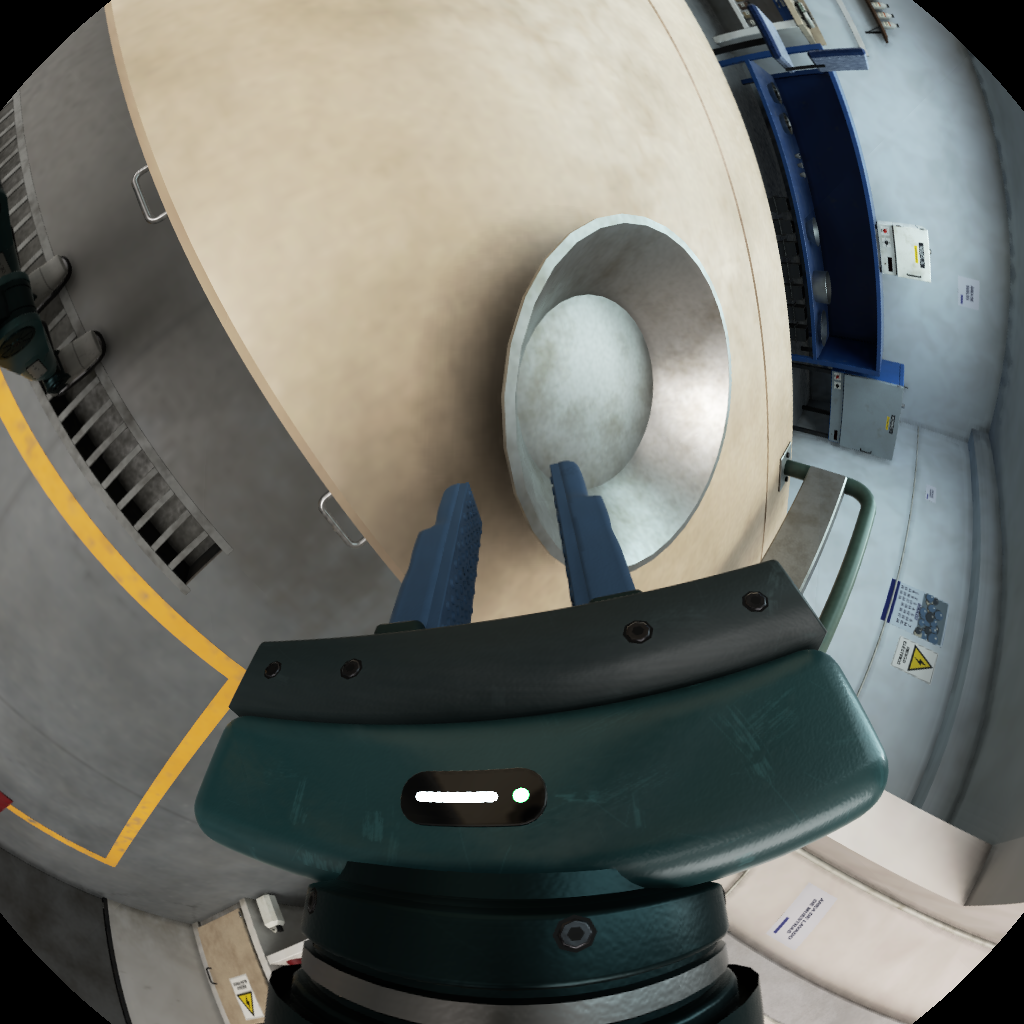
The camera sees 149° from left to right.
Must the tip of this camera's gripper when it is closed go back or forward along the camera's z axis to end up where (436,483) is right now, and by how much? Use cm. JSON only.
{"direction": "forward", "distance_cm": 4.1}

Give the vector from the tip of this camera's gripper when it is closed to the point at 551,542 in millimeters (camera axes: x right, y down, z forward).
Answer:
(17, 21, 30)

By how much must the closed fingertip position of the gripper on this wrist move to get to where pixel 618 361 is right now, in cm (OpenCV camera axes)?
(6.9, -9.3, 8.7)

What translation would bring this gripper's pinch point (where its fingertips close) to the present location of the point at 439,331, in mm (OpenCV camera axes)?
(-35, -78, 16)

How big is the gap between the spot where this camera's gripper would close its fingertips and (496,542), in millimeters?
80

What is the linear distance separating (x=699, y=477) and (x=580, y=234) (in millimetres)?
194

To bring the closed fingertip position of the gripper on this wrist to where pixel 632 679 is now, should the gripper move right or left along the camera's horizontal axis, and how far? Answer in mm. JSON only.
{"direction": "right", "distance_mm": 16}

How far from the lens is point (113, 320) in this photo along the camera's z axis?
0.511 metres

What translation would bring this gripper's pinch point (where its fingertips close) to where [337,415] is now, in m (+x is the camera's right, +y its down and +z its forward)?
(-0.076, -0.035, 0.001)

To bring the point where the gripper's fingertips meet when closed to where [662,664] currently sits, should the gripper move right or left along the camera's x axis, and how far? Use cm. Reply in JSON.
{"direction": "right", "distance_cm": 2.1}

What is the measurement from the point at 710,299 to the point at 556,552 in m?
0.198

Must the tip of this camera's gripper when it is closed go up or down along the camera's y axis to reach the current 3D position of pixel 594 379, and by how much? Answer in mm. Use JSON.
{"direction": "up", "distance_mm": 76}

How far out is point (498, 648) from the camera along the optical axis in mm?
61

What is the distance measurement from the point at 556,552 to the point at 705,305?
19.5 cm

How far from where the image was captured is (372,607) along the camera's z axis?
3.990 ft

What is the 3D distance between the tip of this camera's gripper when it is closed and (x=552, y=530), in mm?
45

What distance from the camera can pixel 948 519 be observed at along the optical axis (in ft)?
6.069

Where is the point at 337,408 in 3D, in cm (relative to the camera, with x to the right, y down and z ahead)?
(-7.5, -4.4, 15.3)

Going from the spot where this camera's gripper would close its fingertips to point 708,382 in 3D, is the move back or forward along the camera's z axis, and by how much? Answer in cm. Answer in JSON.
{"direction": "forward", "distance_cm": 10.1}

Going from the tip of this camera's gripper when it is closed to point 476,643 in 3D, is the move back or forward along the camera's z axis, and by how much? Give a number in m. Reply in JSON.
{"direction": "back", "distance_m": 0.089}
